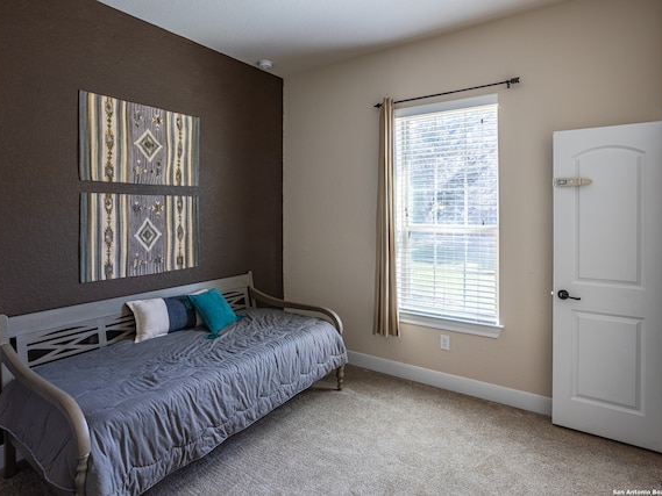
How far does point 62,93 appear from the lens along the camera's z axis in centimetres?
282

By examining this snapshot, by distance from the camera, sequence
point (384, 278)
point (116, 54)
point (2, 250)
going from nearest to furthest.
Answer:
point (2, 250) < point (116, 54) < point (384, 278)

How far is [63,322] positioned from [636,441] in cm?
370

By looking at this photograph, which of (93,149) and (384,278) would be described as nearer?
(93,149)

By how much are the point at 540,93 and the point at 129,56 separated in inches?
117

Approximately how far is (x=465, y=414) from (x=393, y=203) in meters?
1.75

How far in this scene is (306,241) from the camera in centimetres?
440

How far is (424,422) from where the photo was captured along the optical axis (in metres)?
3.04

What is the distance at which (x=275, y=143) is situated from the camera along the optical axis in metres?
4.43

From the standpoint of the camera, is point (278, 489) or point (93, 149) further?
point (93, 149)

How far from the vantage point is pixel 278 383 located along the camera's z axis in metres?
2.92

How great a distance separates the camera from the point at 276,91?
4421 mm

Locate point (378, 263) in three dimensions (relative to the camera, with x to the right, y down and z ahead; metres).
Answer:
(0.42, 0.13, 3.82)

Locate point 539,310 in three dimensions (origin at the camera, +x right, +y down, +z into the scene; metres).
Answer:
(1.52, 0.46, 3.13)

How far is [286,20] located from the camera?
321 cm

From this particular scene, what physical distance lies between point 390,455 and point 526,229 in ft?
6.05

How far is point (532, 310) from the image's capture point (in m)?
3.16

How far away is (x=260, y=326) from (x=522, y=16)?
3019 mm

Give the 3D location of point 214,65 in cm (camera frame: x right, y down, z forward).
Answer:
(-101, -159, 378)

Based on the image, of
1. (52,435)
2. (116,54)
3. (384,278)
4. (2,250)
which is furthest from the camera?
(384,278)

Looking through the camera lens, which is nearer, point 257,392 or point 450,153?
point 257,392

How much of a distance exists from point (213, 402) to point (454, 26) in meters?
3.15

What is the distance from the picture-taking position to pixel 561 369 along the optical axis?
2.93 m
